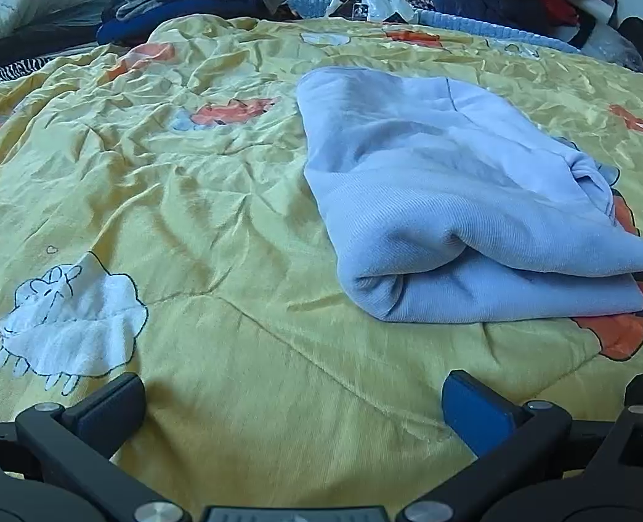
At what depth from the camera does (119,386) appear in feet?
0.406

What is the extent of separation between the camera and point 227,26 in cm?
57.8

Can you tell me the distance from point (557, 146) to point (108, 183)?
256 millimetres

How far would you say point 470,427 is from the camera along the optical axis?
0.402ft

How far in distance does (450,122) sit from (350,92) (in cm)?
7.2

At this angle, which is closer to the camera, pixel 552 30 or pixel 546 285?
pixel 546 285

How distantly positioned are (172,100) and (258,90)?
75 mm

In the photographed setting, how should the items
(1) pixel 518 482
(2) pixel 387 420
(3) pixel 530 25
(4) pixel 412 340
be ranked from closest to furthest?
(1) pixel 518 482
(2) pixel 387 420
(4) pixel 412 340
(3) pixel 530 25

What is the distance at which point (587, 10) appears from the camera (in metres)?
1.406

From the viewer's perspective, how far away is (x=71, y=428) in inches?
3.58

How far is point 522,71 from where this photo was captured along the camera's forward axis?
20.00 inches

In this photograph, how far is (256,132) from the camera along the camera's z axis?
0.304 metres

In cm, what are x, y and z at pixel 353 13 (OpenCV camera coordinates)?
(6.7, -48.0, 80.5)

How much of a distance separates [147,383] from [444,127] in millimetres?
241

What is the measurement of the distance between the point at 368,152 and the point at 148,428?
0.561 ft

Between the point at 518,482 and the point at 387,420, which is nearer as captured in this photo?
the point at 518,482

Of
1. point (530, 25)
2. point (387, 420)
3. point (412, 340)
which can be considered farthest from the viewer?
point (530, 25)

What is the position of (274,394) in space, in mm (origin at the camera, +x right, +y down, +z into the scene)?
(-15, 43, 145)

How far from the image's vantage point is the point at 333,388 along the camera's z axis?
0.486 ft

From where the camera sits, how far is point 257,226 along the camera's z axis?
0.701 ft

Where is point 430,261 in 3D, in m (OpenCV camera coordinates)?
(0.038, 0.000, 0.160)

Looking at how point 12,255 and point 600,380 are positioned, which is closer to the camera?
point 600,380

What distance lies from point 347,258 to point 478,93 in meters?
0.236
